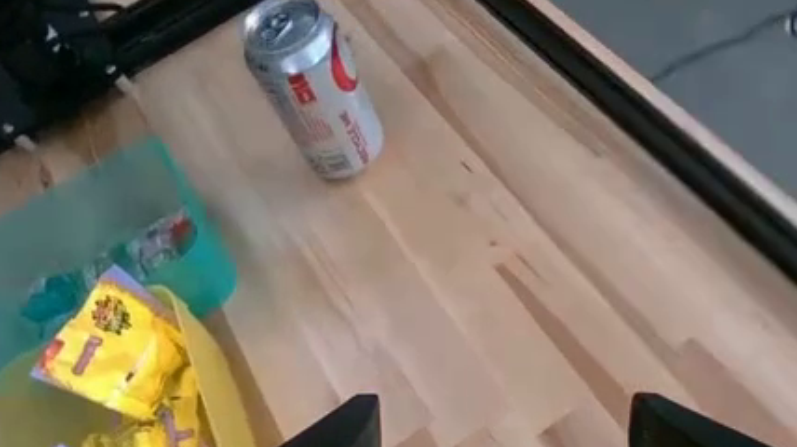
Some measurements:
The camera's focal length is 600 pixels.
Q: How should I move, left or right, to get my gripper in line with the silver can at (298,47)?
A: left
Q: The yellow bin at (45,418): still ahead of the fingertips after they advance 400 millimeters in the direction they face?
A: no
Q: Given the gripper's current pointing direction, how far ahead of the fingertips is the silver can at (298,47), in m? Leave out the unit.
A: 0.314
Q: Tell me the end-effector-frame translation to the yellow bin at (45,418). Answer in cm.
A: left: 27.6, down: 14.1 and forward: 24.0
